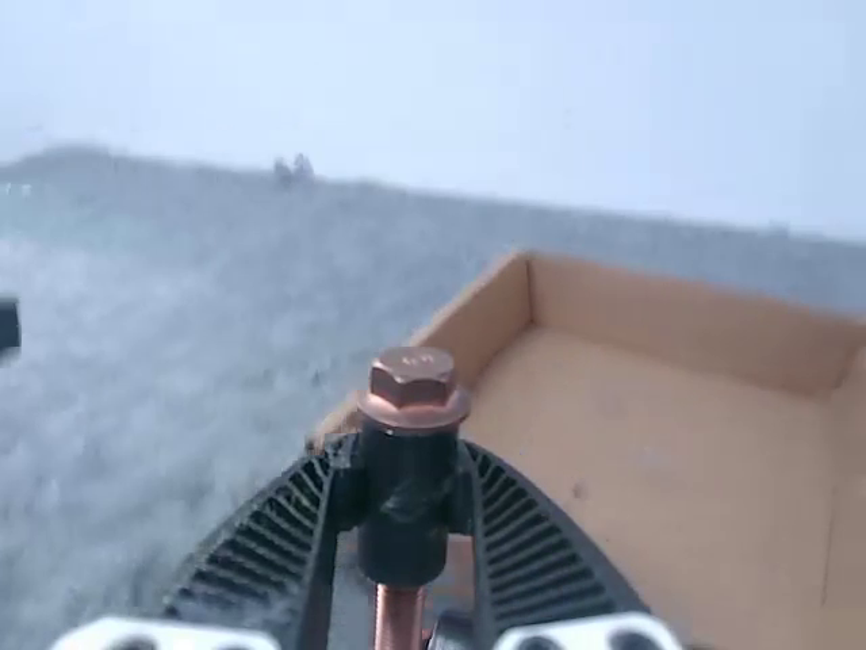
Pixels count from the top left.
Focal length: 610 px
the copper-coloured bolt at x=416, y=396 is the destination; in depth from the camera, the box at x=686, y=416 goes closer
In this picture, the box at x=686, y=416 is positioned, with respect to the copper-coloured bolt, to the right.
